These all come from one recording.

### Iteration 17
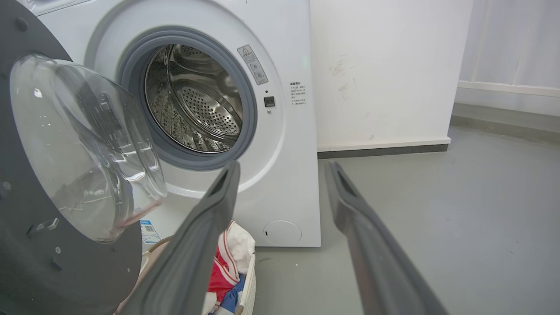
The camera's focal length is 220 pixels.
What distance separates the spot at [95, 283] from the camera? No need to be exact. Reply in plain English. Looking through the camera, the spot at [95, 283] is about 217 millimetres away.
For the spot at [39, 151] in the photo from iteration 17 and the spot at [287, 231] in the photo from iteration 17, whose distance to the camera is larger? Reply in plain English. Comparing how far the spot at [39, 151] in the photo from iteration 17 and the spot at [287, 231] in the photo from iteration 17 are from the camera, the farther is the spot at [287, 231] in the photo from iteration 17.

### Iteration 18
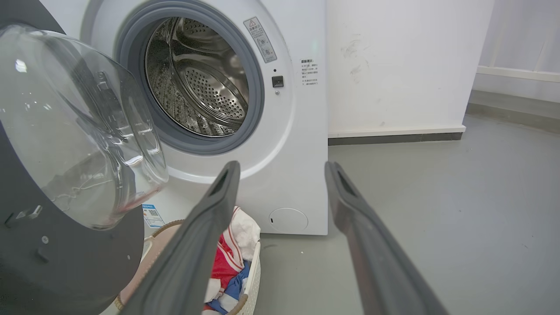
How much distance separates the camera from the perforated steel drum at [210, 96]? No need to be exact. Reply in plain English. The perforated steel drum at [210, 96] sits 876 millimetres from the camera.
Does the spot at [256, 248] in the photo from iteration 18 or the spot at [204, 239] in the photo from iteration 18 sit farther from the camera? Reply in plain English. Of the pair the spot at [256, 248] in the photo from iteration 18 and the spot at [204, 239] in the photo from iteration 18, the one farther out is the spot at [256, 248] in the photo from iteration 18.
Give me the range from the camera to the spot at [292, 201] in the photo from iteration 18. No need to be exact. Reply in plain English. The spot at [292, 201] in the photo from iteration 18 has a depth from the camera of 584 millimetres.

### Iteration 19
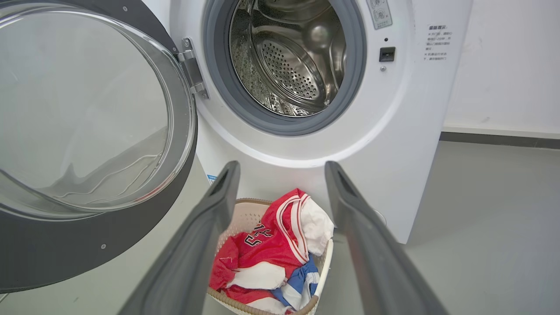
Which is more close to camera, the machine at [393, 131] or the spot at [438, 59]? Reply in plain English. Of the machine at [393, 131] and the spot at [438, 59], the one in front from the camera's view is the spot at [438, 59].
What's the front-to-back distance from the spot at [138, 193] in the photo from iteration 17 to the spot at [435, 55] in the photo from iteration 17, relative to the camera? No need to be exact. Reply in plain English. Subtracting the depth of the spot at [138, 193] in the photo from iteration 17 from that of the spot at [435, 55] in the photo from iteration 17 gives 587 millimetres.
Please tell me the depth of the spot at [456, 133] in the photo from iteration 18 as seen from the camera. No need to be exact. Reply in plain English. The spot at [456, 133] in the photo from iteration 18 lies at roughly 1012 millimetres from the camera.
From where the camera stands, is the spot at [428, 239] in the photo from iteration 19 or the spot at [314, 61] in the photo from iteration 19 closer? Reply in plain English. The spot at [428, 239] in the photo from iteration 19 and the spot at [314, 61] in the photo from iteration 19 differ in depth, and the closer of them is the spot at [428, 239] in the photo from iteration 19.
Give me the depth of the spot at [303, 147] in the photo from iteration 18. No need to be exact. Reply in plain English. From the lens, the spot at [303, 147] in the photo from iteration 18 is about 489 millimetres away.
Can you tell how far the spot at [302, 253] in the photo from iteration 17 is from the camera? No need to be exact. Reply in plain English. The spot at [302, 253] in the photo from iteration 17 appears at a camera distance of 682 millimetres.
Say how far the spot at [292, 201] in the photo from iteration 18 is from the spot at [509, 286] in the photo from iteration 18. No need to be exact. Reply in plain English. The distance of the spot at [292, 201] in the photo from iteration 18 from the spot at [509, 286] in the photo from iteration 18 is about 558 millimetres.
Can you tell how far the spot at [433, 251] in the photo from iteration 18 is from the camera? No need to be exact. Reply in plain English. The spot at [433, 251] in the photo from iteration 18 has a depth from the camera of 582 millimetres.
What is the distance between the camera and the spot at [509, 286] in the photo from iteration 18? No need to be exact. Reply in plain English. The distance between the lens and the spot at [509, 286] in the photo from iteration 18 is 474 millimetres.
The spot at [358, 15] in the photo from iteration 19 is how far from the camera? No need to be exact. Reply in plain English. Along the camera's viewing axis, the spot at [358, 15] in the photo from iteration 19 is 333 millimetres out.
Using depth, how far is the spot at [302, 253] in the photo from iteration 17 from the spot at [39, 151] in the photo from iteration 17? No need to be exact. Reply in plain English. The distance of the spot at [302, 253] in the photo from iteration 17 from the spot at [39, 151] in the photo from iteration 17 is about 656 millimetres.
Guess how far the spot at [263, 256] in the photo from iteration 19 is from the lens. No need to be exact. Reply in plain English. The spot at [263, 256] in the photo from iteration 19 appears at a camera distance of 524 millimetres.
